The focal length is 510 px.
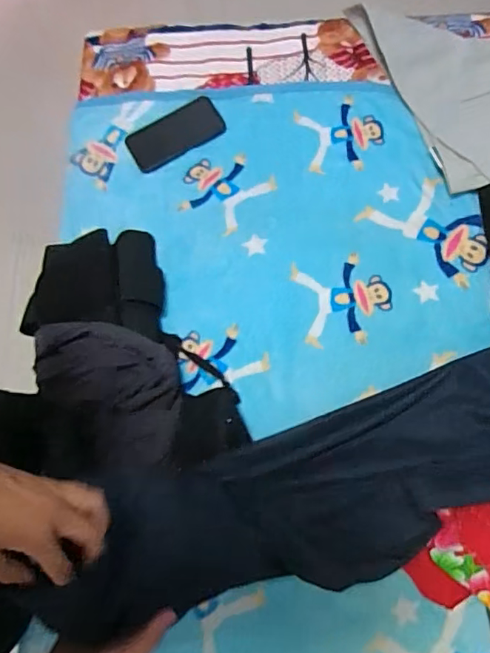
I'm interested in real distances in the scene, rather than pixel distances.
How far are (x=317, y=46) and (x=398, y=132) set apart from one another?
24.6 centimetres

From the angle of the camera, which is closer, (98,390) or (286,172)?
(98,390)

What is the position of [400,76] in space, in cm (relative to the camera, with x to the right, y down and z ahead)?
(26.8, -42.9, 85.0)

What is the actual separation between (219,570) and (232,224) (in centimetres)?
51.5

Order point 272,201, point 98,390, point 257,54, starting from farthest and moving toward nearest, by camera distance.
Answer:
point 257,54
point 272,201
point 98,390

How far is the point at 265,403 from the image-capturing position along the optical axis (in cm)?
73.4

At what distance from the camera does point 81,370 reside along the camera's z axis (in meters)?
0.764

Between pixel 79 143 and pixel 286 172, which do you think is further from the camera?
pixel 79 143

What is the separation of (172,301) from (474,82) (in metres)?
0.638

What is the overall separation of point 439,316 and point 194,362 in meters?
0.379

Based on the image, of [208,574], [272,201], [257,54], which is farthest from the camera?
[257,54]

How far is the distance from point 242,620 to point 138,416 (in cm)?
30.8

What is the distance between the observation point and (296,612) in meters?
0.666

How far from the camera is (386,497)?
65.4 cm

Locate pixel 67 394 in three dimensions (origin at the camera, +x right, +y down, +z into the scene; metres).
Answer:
(-0.253, 0.099, 0.764)

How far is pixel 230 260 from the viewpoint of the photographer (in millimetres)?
816

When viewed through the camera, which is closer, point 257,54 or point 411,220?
point 411,220

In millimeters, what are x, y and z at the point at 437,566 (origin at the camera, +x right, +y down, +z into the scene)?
(248, 306, 626)

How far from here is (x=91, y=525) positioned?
473mm

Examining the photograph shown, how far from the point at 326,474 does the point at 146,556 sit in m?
0.245

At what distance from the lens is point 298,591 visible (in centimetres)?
66.5

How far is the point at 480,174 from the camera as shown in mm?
782

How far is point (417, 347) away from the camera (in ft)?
2.421
